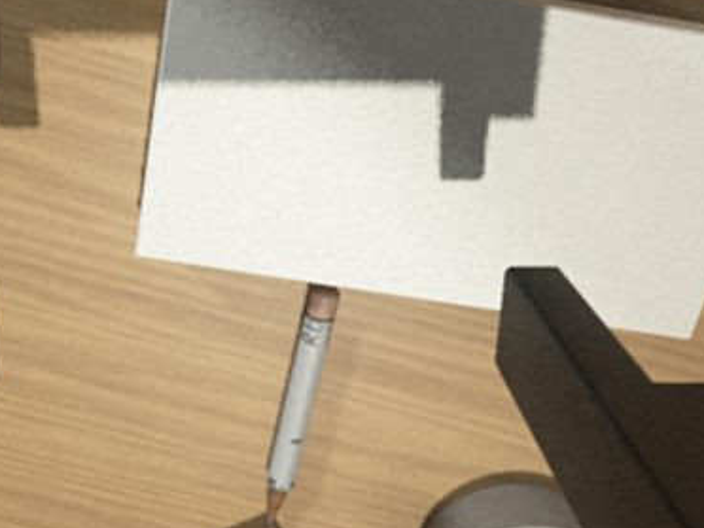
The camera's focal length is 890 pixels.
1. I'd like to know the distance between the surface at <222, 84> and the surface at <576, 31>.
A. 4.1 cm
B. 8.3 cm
B. 8.3 cm
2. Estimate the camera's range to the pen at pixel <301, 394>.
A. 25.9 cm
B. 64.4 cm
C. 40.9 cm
A. 25.9 cm
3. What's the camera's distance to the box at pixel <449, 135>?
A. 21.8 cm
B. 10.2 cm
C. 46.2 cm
A. 21.8 cm
